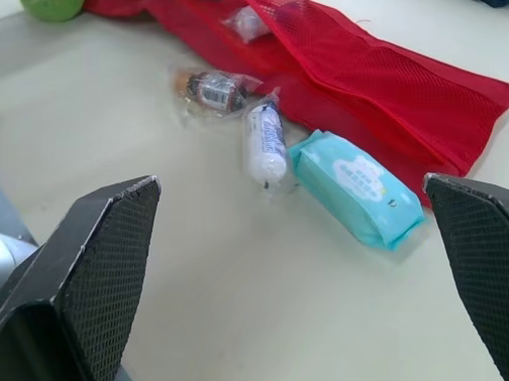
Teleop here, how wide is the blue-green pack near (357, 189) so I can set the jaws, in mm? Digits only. 48
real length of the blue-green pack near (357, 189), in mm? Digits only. 97
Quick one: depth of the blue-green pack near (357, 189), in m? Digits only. 0.259
